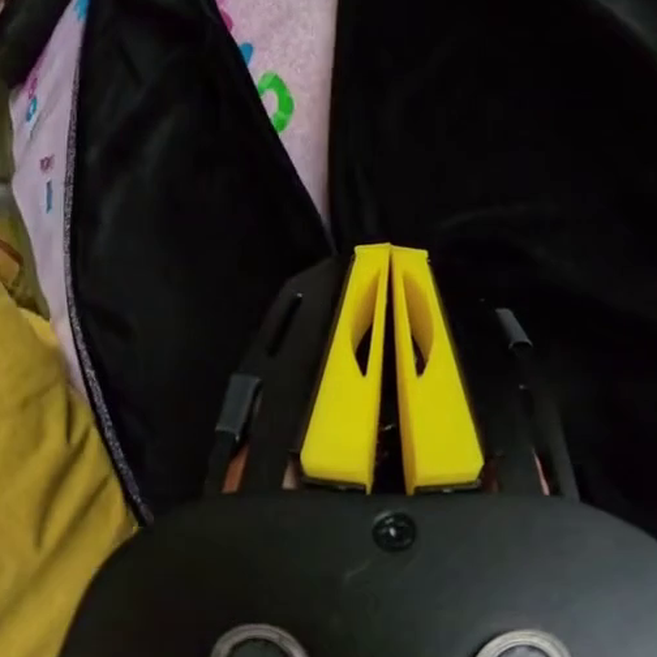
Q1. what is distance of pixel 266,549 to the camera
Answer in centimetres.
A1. Approximately 5.1 cm.

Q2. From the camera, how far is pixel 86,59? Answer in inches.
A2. Approximately 12.0 in.

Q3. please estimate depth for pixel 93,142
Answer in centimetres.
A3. Approximately 30.0 cm.

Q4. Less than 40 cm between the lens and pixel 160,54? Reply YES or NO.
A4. YES.

